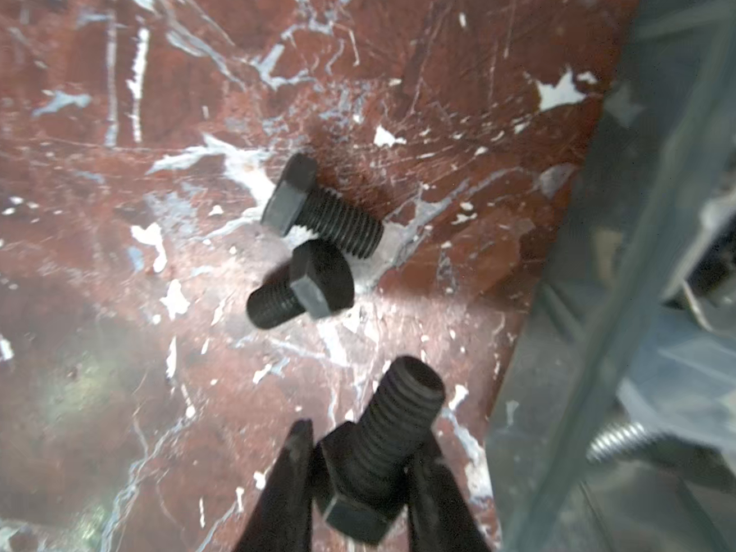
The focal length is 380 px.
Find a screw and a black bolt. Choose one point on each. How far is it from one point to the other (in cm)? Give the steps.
Screw: at (390, 432), depth ≈ 7.8 cm
Black bolt: at (300, 204), depth ≈ 10.2 cm
Offset across the image ≈ 5.0 cm
Depth offset = 10.2 - 7.8 = 2.4 cm
Distance = √(offset across the image² + depth offset²) = √(5.0² + 2.4²) = 5.5 cm
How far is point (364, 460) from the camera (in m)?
0.079
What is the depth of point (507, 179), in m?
0.114
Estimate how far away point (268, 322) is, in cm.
12.3
